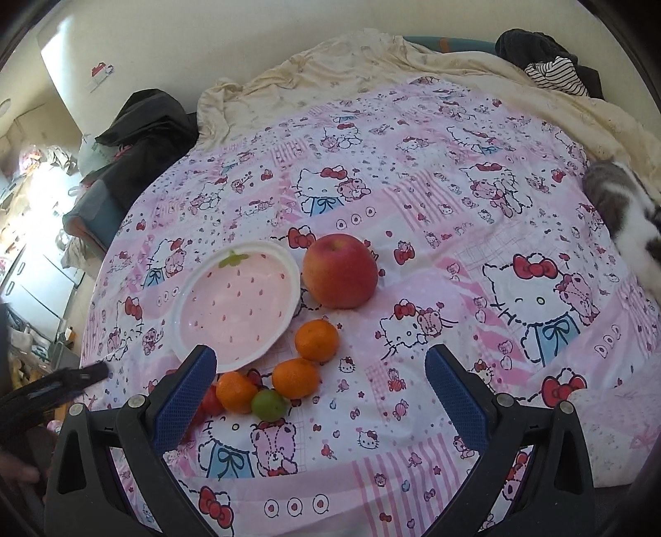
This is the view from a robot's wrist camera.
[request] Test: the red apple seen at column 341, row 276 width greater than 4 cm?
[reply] Yep
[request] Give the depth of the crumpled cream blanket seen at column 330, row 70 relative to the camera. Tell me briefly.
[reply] Approximately 98.9 cm.
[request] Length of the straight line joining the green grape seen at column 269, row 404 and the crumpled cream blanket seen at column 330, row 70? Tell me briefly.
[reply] Straight line: 140.1 cm.
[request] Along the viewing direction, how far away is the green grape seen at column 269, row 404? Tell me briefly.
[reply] 20.6 cm or so.
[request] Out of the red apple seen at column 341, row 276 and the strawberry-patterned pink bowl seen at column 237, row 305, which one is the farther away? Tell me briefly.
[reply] The strawberry-patterned pink bowl, I'd say.
